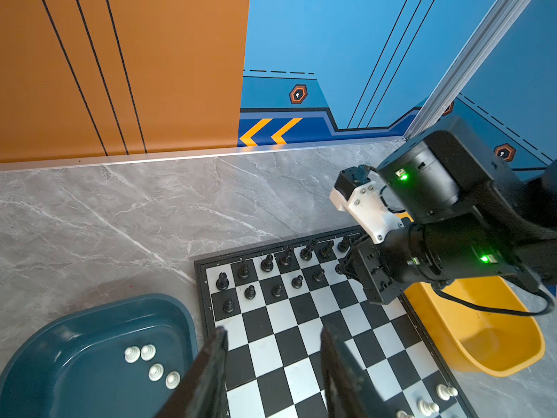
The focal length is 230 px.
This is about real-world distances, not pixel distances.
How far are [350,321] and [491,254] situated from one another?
21.5cm

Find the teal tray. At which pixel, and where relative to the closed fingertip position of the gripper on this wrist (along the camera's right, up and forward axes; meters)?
[68, 347], offset (-0.233, -0.095, 0.165)

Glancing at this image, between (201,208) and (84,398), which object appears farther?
(201,208)

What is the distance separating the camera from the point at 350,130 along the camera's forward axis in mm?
685

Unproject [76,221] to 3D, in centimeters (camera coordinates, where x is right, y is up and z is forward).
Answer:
(-32.0, -1.8, 36.5)

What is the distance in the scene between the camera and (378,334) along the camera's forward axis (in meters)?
0.345

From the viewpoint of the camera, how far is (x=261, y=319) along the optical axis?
322 millimetres

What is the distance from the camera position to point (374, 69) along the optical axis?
1.835ft

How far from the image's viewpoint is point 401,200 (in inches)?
8.28

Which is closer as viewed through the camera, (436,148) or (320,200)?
(436,148)

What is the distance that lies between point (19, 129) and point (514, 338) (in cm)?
87.4

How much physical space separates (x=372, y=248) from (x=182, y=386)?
0.245m

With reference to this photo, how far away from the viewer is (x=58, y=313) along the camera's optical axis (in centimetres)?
29.3

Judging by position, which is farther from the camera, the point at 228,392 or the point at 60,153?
the point at 60,153

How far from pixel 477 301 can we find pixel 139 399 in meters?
0.541

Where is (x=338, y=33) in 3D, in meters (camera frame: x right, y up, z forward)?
(0.119, 0.328, 0.463)

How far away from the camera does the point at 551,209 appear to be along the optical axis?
155mm

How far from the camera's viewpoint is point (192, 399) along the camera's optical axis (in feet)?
0.199
